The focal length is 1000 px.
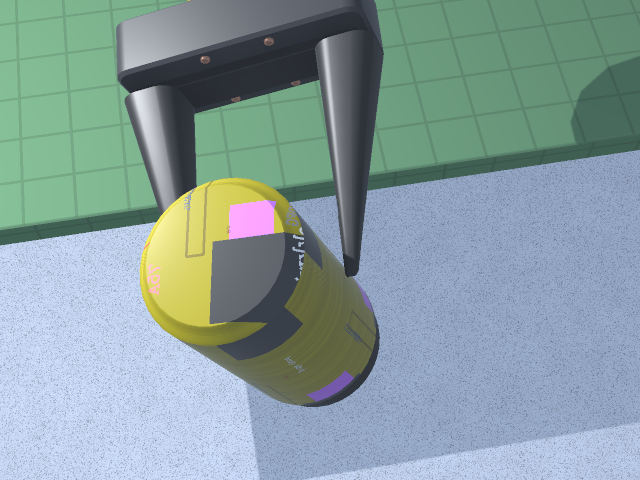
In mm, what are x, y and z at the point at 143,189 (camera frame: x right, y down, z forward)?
(-155, -44, 876)

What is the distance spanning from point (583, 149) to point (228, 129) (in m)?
0.32

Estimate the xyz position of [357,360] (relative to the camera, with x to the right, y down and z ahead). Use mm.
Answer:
(18, 57, 474)

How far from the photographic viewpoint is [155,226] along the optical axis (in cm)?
41.8

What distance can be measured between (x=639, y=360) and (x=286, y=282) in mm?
1291

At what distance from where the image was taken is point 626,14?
96.5 centimetres

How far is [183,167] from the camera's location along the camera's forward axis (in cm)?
49.4

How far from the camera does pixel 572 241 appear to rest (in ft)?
5.45

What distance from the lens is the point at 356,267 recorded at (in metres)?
0.45

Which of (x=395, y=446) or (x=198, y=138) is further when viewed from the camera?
(x=395, y=446)

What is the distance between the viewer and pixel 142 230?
167.7 centimetres

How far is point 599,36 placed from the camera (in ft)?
3.12

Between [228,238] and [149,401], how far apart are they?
1.18m

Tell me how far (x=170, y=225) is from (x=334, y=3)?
143mm

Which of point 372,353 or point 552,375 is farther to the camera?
point 552,375

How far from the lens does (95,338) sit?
5.201 ft

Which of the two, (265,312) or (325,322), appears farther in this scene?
(325,322)
